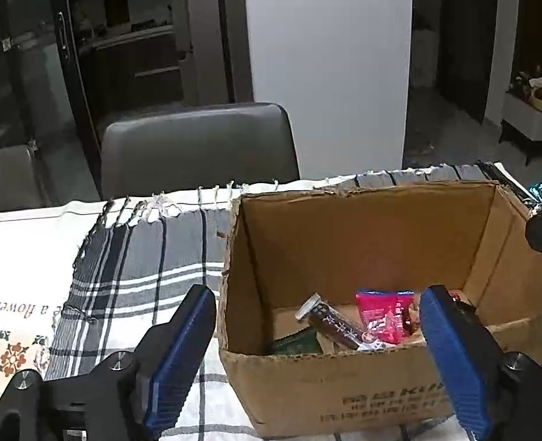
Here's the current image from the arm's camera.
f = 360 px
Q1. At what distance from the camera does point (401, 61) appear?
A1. About 118.5 centimetres

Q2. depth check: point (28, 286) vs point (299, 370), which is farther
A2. Point (28, 286)

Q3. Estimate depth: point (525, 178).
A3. About 174.9 centimetres

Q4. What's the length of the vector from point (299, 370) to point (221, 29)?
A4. About 128.9 centimetres

